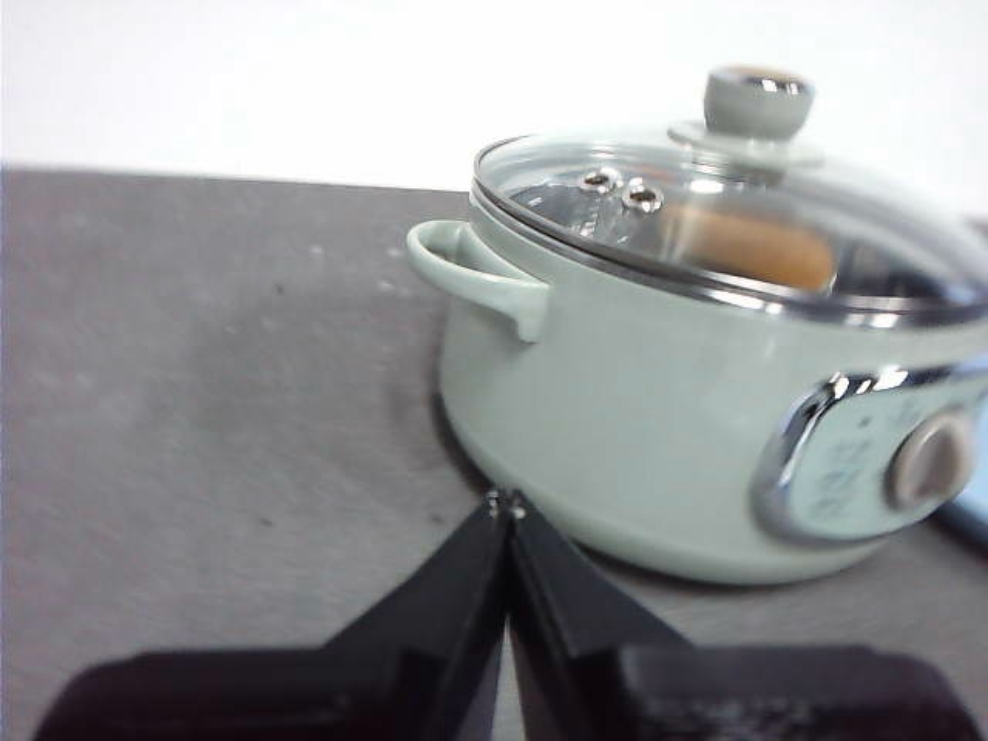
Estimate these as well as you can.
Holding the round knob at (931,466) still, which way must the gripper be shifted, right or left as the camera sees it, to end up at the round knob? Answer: right
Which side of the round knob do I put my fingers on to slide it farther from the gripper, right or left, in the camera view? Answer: left
